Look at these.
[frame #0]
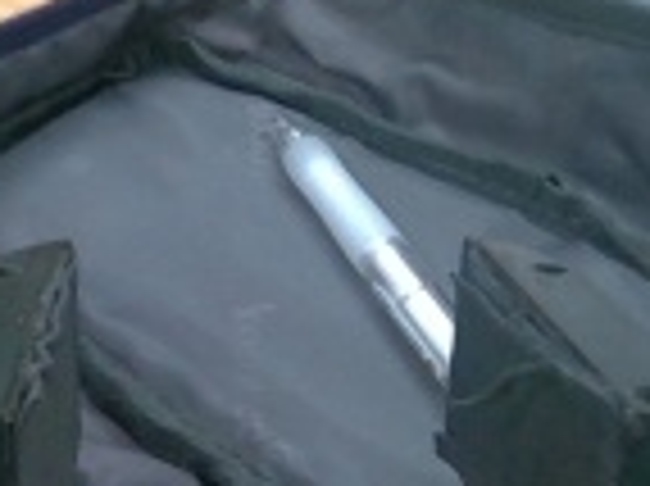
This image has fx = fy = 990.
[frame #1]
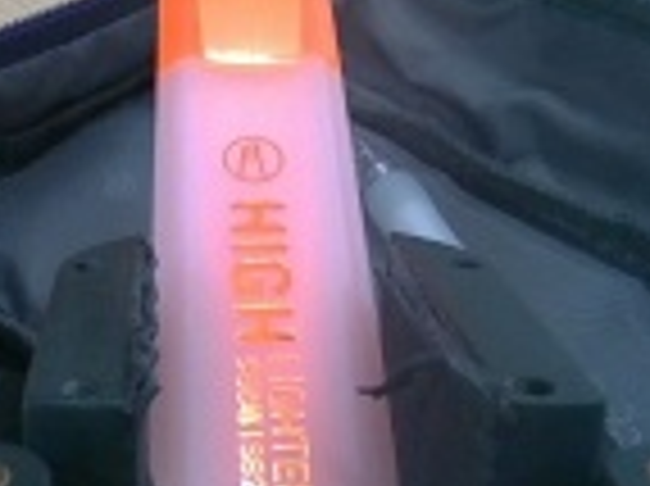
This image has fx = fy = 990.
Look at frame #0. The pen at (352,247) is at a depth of 21 cm.
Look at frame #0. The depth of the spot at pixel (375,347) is 20 cm.
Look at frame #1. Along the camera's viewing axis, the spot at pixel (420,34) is 22 cm out.
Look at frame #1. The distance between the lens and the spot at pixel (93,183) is 20 cm.
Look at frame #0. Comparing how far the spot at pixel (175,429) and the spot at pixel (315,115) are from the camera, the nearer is the spot at pixel (175,429).
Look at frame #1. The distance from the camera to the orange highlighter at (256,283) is 10 cm.
